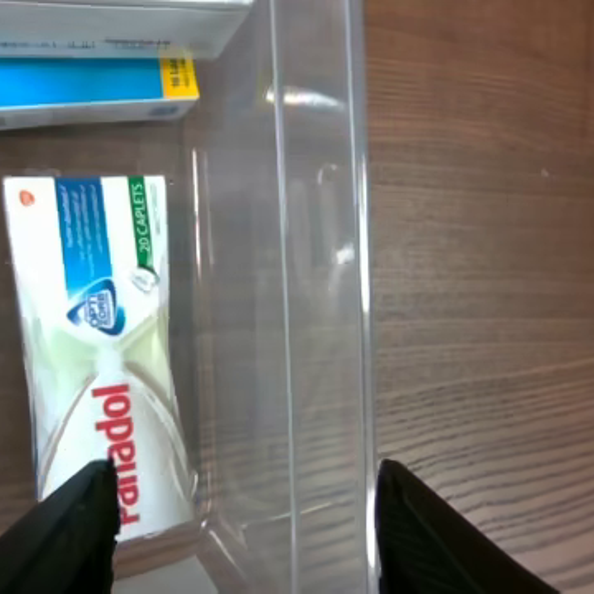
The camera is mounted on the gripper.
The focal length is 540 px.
Operator: Exercise: find the lateral displacement from the fingertips to the white-blue box at pixel [106, 396]. Give it in inches. Round it.
Robot: Left: 2 in.
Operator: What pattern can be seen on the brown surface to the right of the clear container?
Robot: It has a wood-grain pattern of streaky, wavy lines.
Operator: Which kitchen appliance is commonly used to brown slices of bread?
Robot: A toaster
Operator: Along the approach direction, how far is the white-blue box at pixel [106, 396] past the fingertips? Give it in inches. Round it.
Robot: 3 in.
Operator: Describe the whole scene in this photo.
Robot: A clear plastic container sits on a brown wood-look surface and holds several boxes, including a white Panadol box and a blue box with a yellow end. Two dark gripper fingers reach in from the bottom corners of the view.
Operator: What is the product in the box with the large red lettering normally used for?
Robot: Relieving pain and fever
